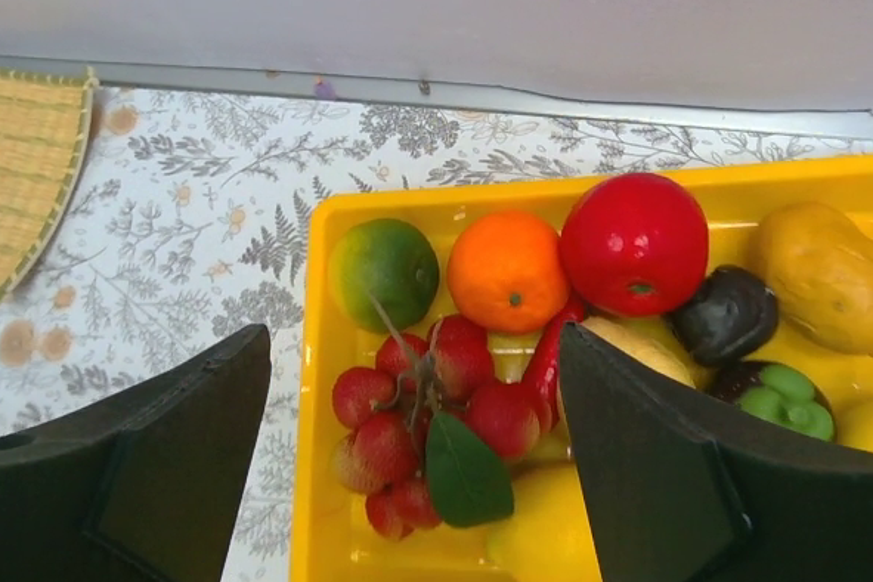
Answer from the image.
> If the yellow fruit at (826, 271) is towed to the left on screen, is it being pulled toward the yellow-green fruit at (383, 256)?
yes
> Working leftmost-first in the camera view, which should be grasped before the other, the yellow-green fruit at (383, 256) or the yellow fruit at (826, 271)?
the yellow-green fruit
